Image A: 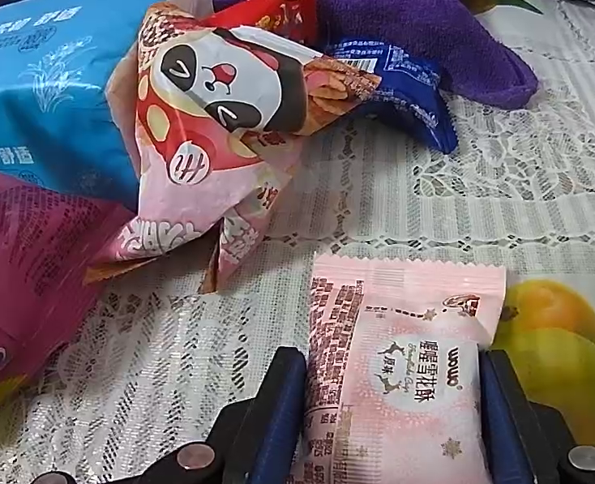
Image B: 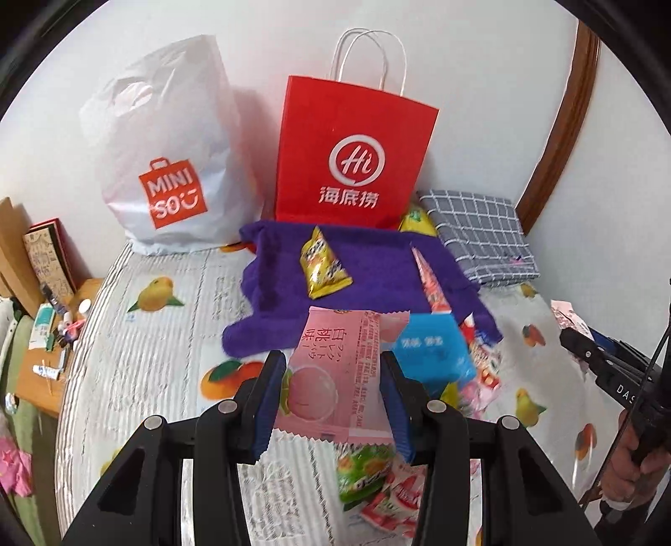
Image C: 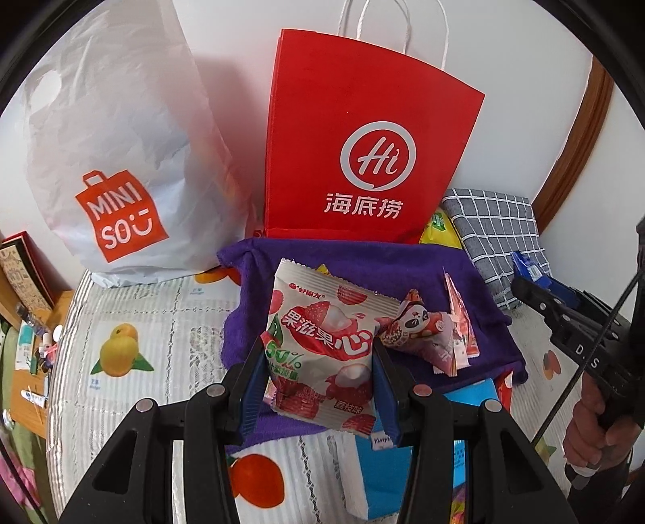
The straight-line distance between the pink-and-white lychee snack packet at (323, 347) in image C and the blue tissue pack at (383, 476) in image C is 0.11 meters.
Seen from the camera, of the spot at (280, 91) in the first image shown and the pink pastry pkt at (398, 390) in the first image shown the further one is the spot at (280, 91) in the first image shown.
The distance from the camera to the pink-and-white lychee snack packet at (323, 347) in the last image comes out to 0.10 meters.
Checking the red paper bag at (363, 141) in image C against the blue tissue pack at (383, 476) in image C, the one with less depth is the blue tissue pack.
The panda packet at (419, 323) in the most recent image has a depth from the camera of 0.22 meters.
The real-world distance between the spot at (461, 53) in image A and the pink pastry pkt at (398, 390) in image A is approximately 0.14 meters.
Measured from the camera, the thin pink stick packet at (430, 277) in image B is 0.38 meters away.
